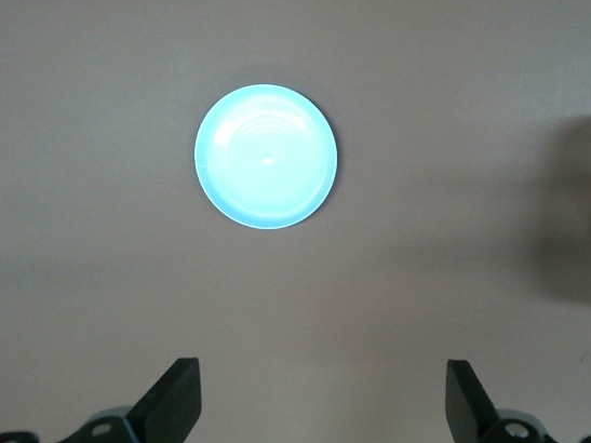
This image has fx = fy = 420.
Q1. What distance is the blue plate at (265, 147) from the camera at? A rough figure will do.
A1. 55 cm.

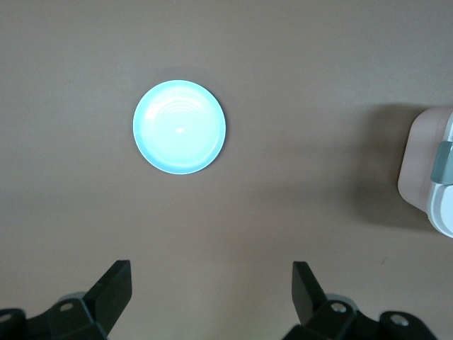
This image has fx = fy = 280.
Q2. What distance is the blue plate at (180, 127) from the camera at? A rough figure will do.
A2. 56 cm.

